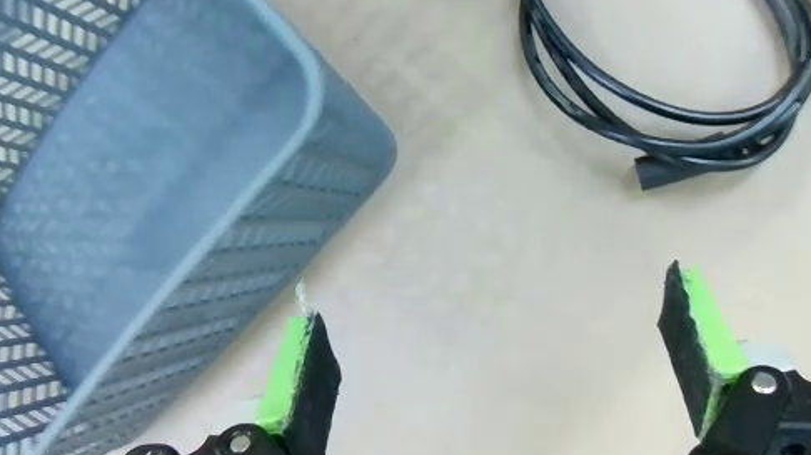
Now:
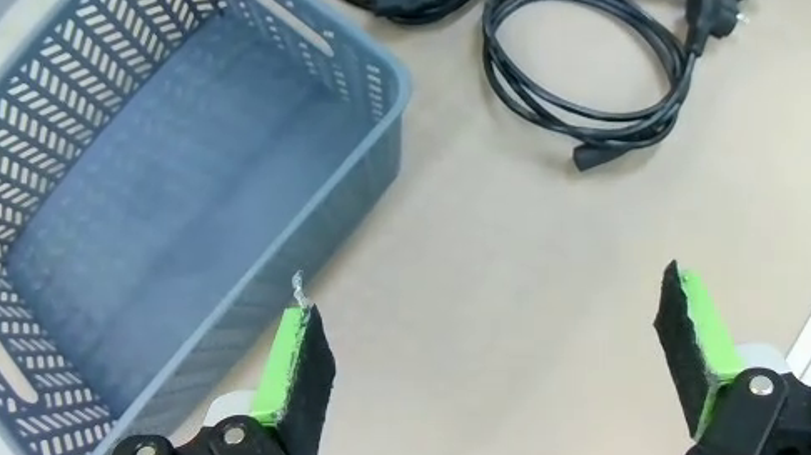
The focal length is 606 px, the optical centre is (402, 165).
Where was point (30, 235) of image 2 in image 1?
[10, 208]
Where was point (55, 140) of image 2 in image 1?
[15, 112]
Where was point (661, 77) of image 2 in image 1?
[778, 56]
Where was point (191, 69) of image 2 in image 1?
[162, 18]
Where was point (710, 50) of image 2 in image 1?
out of view
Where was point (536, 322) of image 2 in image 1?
[550, 389]
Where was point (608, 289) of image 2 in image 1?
[656, 358]
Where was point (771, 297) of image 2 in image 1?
out of view
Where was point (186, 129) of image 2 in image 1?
[152, 94]
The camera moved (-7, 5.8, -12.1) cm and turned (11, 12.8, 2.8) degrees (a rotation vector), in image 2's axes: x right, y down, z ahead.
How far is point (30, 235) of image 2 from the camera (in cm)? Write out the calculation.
Match in image 1: (10, 208)
Lens distortion: too large to triangulate
Estimated depth ≈ 42.2 cm
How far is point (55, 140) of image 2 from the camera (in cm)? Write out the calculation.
Match in image 1: (15, 112)
Lens distortion: too large to triangulate
Estimated depth ≈ 40.3 cm
